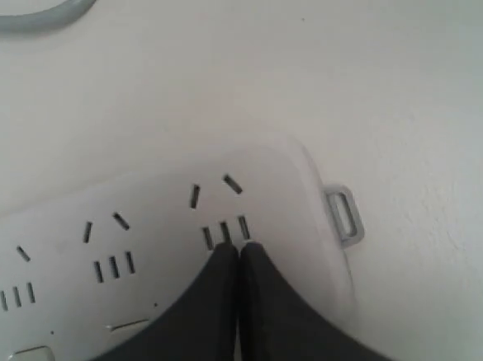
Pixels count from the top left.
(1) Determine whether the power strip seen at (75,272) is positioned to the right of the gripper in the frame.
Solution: No.
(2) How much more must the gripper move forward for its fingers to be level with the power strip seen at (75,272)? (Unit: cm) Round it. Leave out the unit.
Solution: 2
